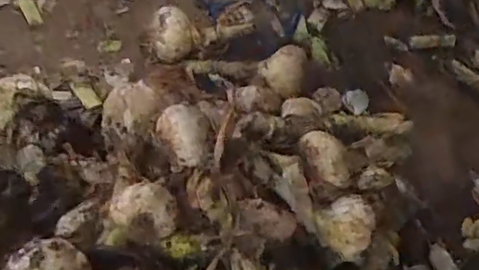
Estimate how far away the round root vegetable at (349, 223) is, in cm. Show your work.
Opposite edges: (348, 195), (348, 260)
Real size ≈ 5.2 cm
Size in pixels = 260 - 195 = 65 px
Focal length ≈ 520 px
Distance from the camera = focal length × real size / size in pixels = 520 × 5.2 / 65 = 41.6 cm
